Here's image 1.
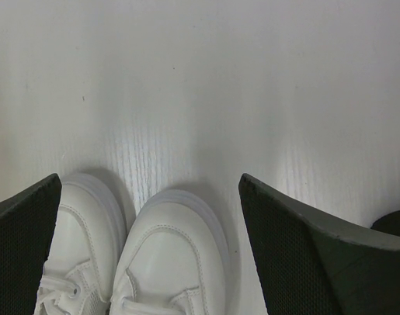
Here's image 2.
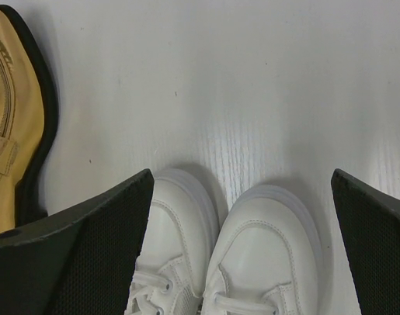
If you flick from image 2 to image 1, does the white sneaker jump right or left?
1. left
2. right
1

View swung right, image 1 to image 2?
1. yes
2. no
2

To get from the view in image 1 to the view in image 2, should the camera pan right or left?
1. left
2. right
1

